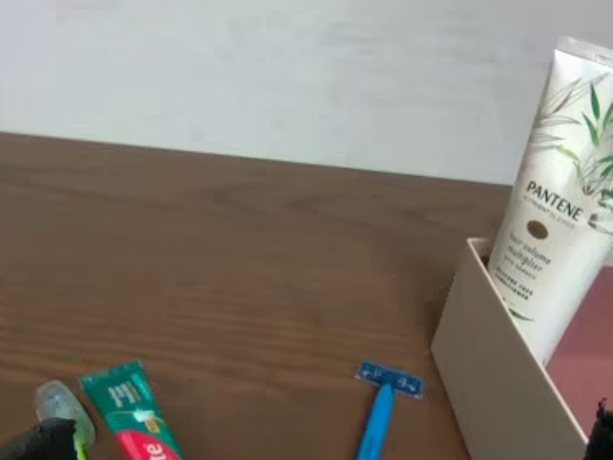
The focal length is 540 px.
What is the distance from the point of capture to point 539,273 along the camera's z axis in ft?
0.850

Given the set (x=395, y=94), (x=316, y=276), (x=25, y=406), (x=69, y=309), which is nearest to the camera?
(x=25, y=406)

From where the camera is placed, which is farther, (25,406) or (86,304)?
(86,304)

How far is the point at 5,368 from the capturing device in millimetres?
304

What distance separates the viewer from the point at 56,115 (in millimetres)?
577

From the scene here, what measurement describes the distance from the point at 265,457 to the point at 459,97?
17.63 inches

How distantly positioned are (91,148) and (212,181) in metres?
0.140

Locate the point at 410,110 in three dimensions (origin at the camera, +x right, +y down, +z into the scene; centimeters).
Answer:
(11.4, -13.0, 59.0)

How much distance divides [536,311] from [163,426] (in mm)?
198

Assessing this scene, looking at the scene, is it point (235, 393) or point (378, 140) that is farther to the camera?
point (378, 140)

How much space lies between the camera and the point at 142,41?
54.2 centimetres

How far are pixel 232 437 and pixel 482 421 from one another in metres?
0.133

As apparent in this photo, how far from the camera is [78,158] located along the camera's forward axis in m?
0.549

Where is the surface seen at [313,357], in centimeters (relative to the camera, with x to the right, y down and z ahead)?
(0.5, 8.3, 34.4)

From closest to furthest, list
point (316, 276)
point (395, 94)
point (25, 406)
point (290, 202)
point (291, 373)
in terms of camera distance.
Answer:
point (25, 406) < point (291, 373) < point (316, 276) < point (290, 202) < point (395, 94)

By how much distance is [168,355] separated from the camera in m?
0.329

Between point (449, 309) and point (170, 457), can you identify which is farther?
point (449, 309)

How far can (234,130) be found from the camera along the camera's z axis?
0.594 meters

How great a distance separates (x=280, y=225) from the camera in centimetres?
48.5

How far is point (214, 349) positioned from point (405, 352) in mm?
128

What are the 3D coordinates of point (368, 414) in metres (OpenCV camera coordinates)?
(0.037, 0.109, 0.308)

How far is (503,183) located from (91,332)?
498 millimetres

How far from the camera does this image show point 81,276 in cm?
38.6
